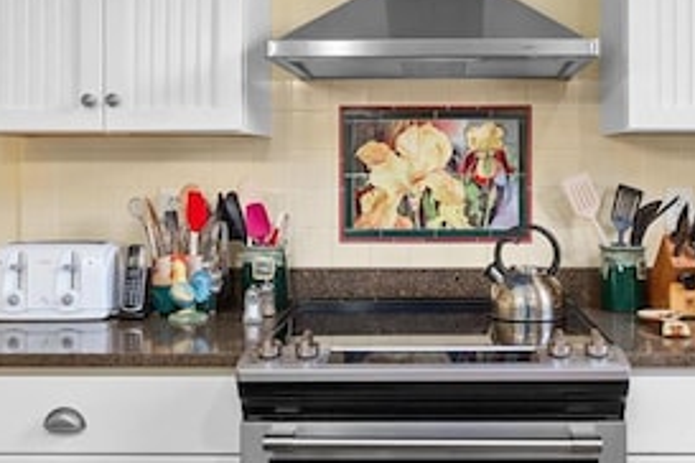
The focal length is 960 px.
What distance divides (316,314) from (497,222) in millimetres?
556

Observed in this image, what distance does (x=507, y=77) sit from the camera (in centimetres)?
260

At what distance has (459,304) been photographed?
265cm

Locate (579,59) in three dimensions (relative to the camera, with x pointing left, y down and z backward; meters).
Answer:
(-0.56, -0.41, -2.24)

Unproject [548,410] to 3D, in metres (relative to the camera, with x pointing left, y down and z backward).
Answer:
(-0.41, 0.36, -1.94)

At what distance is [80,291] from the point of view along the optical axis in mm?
2454

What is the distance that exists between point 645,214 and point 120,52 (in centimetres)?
140

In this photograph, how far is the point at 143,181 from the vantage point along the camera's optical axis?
2755mm

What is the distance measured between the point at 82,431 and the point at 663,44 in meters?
1.58

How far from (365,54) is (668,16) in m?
0.75

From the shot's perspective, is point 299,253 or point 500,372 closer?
point 500,372

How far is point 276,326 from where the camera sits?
236 centimetres

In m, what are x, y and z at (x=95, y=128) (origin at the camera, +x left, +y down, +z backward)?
(0.62, -0.26, -2.42)

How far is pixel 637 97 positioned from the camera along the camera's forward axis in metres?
2.27

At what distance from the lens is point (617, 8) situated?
7.78 feet

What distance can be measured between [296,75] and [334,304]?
638mm

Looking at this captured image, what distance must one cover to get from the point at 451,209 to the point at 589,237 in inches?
15.4

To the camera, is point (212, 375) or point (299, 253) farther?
point (299, 253)

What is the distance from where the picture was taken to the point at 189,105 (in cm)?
239

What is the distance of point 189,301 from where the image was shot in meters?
2.51
